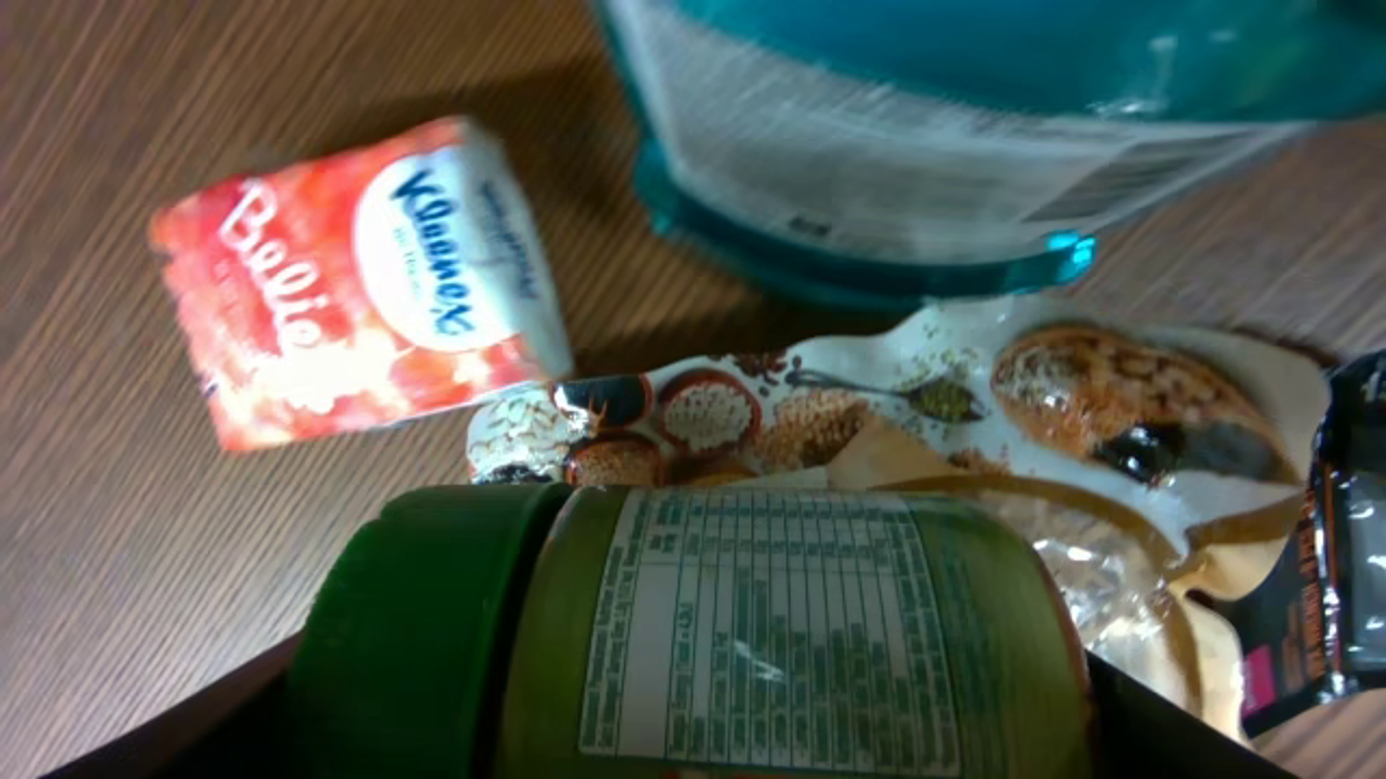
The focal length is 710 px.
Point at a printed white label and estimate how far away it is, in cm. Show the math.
Position in the image: (767, 663)
Edges: (596, 618), (940, 638)
Size in pixels = √((940 − 596)² + (638 − 618)²) = 345 px
True size ≈ 3.4 cm
Depth = focal length × true size ÷ size in pixels = 710 × 3.4 ÷ 345 = 7.0 cm
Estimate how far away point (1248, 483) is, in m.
0.136
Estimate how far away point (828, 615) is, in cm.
6.9
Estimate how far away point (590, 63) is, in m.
0.150
